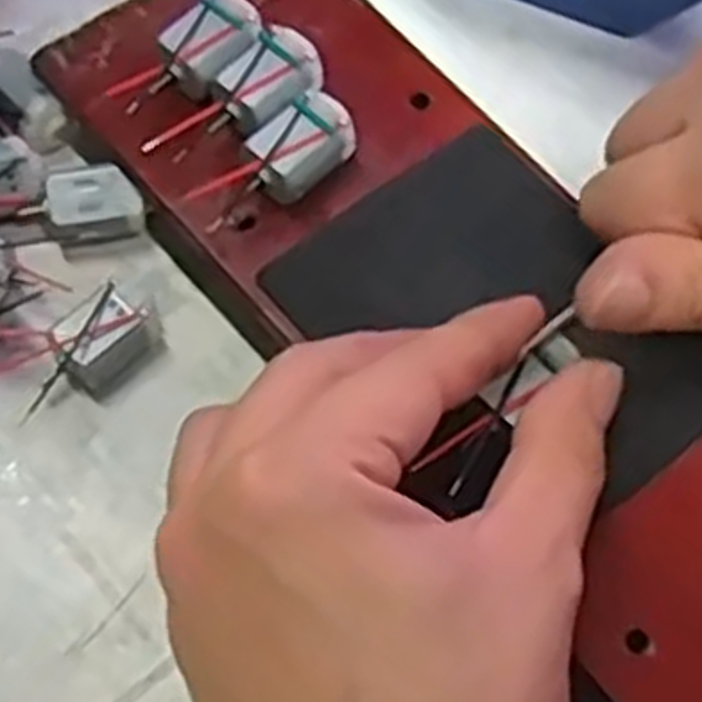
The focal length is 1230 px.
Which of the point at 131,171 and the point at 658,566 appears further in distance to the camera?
the point at 131,171

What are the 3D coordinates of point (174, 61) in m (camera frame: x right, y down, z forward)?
(-0.046, -0.075, 0.323)

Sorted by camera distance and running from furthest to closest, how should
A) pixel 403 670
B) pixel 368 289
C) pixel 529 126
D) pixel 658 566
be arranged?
pixel 529 126, pixel 368 289, pixel 658 566, pixel 403 670

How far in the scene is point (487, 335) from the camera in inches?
10.55

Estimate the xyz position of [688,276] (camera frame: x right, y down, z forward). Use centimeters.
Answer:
(7.3, -1.6, 27.2)

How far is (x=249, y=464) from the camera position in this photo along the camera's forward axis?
8.84 inches

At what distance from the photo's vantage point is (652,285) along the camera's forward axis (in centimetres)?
27.0

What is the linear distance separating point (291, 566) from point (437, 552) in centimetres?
2.9

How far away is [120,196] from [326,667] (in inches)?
6.37

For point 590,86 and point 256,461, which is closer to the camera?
point 256,461

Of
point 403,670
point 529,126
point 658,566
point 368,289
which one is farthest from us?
point 529,126

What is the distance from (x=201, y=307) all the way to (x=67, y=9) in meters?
0.109

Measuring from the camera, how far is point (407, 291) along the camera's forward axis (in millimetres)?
313

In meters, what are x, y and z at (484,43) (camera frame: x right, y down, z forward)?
(0.040, -0.093, 0.381)

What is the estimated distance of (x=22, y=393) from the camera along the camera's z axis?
0.318 meters

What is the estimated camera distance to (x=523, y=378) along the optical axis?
28.2 centimetres

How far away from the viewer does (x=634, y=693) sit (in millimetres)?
269

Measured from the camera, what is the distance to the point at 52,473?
310 millimetres

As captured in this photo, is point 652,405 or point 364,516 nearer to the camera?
point 364,516

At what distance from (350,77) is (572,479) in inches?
5.36

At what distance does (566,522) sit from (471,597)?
0.112 ft

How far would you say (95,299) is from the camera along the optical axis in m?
0.315

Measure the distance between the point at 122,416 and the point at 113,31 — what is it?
0.108 metres
